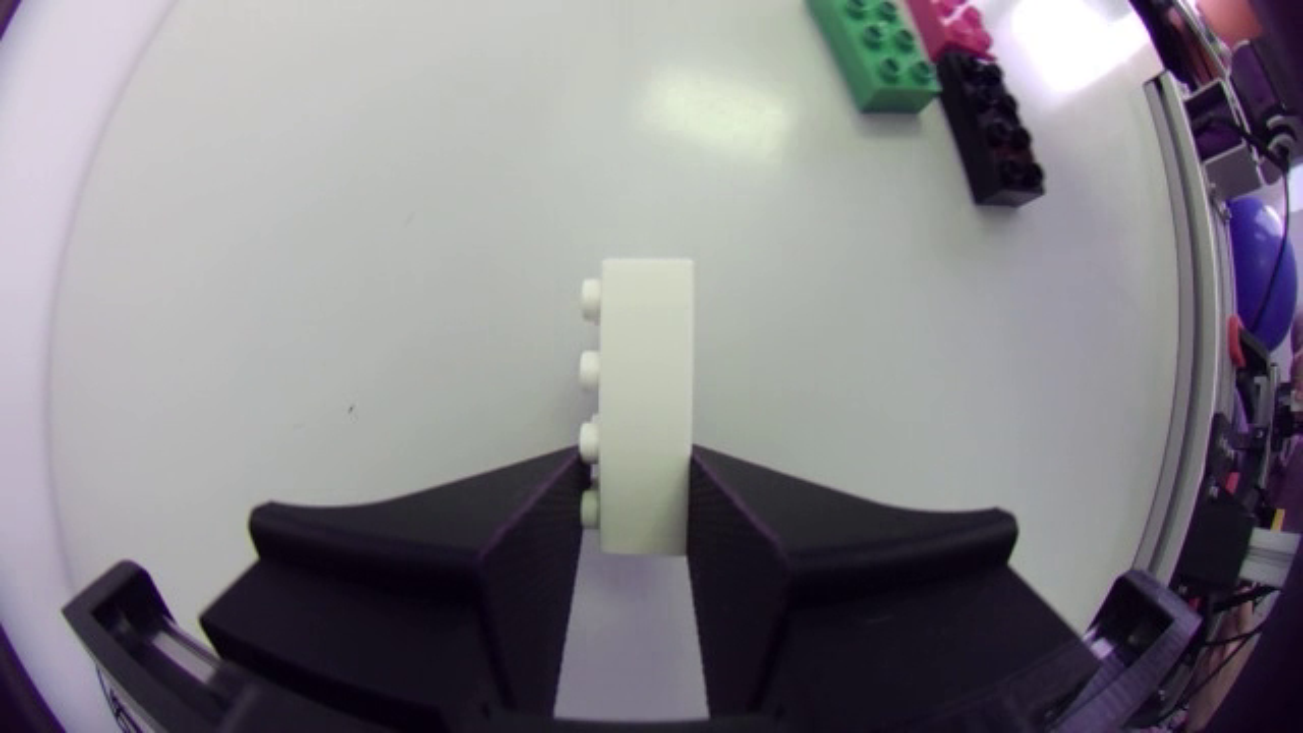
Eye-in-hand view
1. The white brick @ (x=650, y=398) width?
0.9 inches
